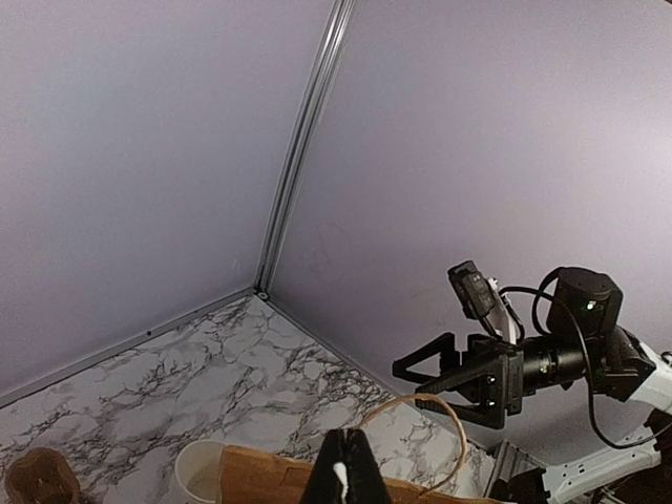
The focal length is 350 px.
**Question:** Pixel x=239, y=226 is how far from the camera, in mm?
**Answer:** 774 mm

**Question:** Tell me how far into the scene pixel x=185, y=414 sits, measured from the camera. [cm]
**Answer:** 53.1 cm

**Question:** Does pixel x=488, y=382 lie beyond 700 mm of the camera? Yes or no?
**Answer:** No

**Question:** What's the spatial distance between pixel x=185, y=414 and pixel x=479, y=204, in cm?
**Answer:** 64.0 cm

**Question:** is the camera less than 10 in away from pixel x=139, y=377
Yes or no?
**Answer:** No

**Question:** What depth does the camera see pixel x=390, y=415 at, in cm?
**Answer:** 67.4 cm

